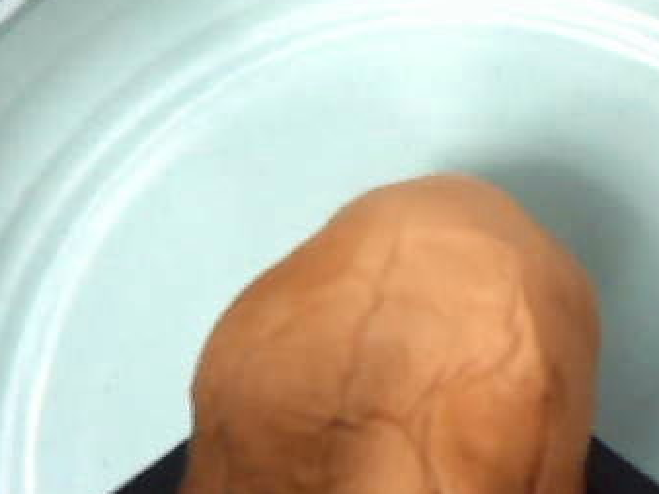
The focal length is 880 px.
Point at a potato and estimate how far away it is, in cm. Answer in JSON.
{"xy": [383, 493], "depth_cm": 8.5}
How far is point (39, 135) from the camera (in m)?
0.15
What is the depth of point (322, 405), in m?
0.09
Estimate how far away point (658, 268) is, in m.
0.14
